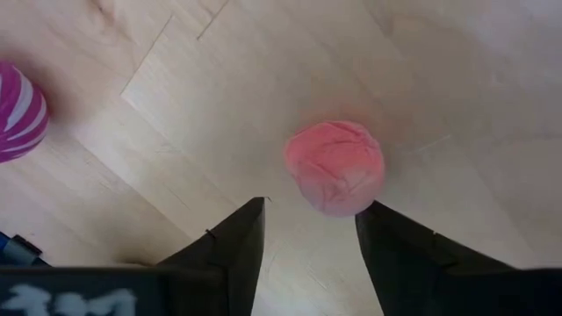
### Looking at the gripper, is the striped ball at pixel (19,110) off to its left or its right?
Left.

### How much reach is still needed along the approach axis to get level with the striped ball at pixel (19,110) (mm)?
14 millimeters.

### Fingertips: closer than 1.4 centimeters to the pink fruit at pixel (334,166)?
No.

